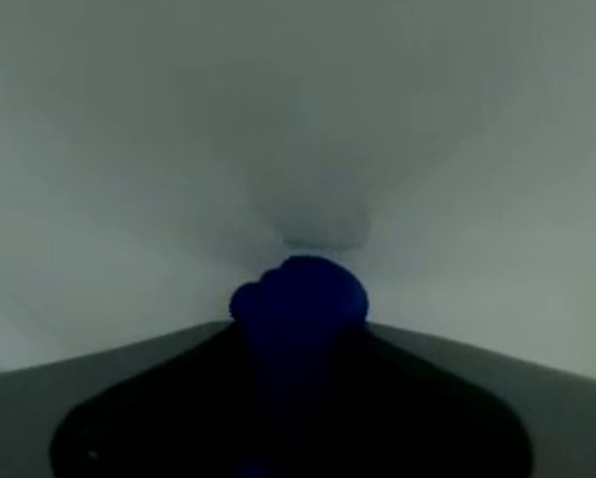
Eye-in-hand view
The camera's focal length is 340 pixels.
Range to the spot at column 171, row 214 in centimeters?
About 10.0 cm.
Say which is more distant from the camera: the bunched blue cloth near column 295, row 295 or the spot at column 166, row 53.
The farther one is the bunched blue cloth near column 295, row 295.
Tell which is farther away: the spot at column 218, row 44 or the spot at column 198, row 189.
The spot at column 198, row 189 is farther.
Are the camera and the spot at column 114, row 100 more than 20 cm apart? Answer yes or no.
no
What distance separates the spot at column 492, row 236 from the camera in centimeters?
It's 9.6 cm away.
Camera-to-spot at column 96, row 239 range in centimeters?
The camera is 10.8 cm from the spot at column 96, row 239.
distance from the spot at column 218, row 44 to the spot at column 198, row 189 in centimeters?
Around 4.1 cm.
